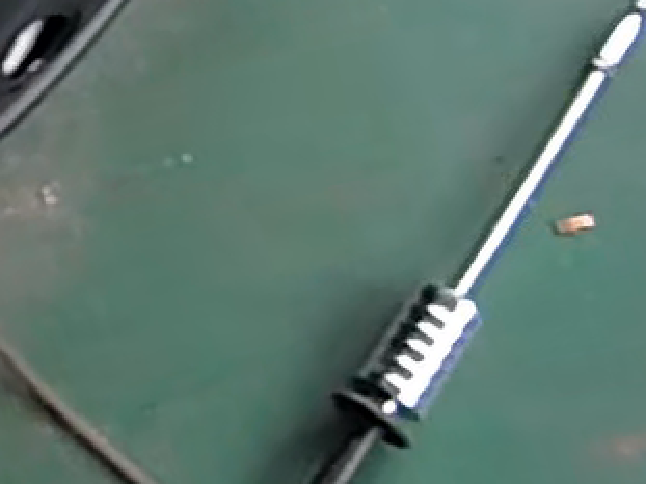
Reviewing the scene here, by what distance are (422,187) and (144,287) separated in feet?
0.862

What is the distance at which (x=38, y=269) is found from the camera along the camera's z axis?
1216 mm

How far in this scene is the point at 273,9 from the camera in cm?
130.3

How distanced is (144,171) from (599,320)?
1.384 feet

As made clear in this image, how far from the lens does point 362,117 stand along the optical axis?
128.3 centimetres

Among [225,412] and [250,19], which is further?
[250,19]

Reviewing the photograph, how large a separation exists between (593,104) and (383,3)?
0.701 feet

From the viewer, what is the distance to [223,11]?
1.294 metres

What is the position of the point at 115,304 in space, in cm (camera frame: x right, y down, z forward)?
(-18.0, 5.4, 120.8)

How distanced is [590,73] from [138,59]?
0.413 meters

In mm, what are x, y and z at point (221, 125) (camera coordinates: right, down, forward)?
(-93, -106, 1274)

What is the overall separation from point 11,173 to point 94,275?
0.123 m

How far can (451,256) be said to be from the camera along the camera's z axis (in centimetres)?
123.3

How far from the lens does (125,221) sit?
4.076ft

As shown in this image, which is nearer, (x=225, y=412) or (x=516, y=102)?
(x=225, y=412)

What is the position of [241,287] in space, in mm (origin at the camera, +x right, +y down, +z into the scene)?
(-71, 40, 1224)

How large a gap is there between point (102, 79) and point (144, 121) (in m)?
0.055

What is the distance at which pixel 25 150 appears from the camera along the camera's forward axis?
1.246 meters

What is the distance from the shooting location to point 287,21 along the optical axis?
1.303 m

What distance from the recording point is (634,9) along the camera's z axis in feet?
4.346
